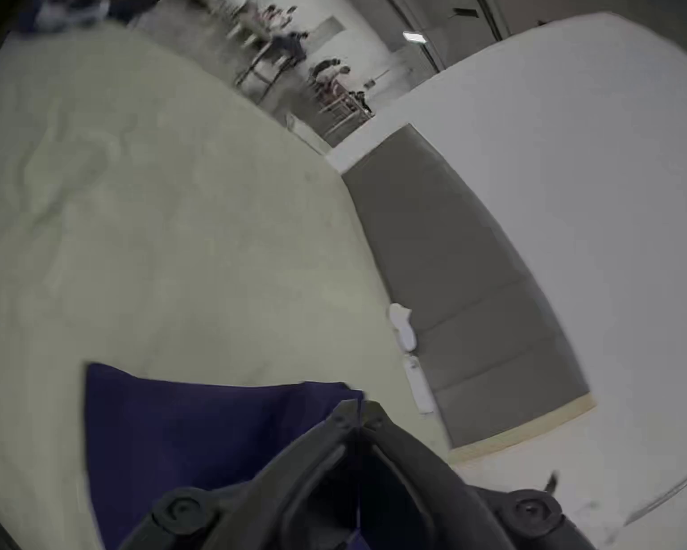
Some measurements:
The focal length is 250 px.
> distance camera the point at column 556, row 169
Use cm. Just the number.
56.8
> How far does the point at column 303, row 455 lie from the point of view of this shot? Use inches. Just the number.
2.6
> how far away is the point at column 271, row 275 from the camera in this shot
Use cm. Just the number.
39.8
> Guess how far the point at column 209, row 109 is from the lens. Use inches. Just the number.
20.0
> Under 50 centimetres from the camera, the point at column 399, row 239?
No
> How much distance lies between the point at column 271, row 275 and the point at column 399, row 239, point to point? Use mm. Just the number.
488
